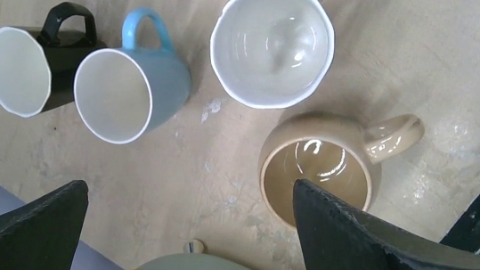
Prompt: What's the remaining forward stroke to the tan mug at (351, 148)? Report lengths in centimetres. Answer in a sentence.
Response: Along where the gripper points, the separation between its tips and the tan mug at (351, 148) is 7.7 cm.

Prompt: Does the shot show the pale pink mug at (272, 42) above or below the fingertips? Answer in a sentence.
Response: In the shot, the pale pink mug at (272, 42) is above the fingertips.

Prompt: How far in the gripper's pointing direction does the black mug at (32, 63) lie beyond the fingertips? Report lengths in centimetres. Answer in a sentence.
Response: Along where the gripper points, the separation between its tips and the black mug at (32, 63) is 18.1 cm.

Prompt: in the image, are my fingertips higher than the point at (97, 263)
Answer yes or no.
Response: Yes.

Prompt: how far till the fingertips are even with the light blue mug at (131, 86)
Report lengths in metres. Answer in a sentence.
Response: The forward distance from the fingertips along the gripper's axis to the light blue mug at (131, 86) is 0.205 m.

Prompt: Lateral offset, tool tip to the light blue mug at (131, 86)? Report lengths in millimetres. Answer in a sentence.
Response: The TCP must translate sideways to align with the light blue mug at (131, 86), by 74 mm to the left.

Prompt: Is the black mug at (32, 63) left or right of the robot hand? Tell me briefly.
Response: The black mug at (32, 63) lies to the gripper's left.

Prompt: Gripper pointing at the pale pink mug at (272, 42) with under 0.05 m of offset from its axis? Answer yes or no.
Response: No

